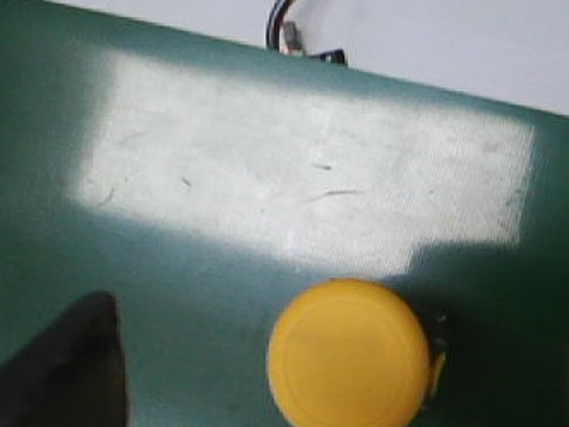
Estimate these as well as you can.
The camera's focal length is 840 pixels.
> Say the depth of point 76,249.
29.5 centimeters
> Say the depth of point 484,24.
33.4 centimeters
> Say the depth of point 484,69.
33.2 centimeters
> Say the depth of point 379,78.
27.5 centimeters
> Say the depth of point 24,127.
30.3 centimeters
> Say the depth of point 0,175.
30.3 centimeters
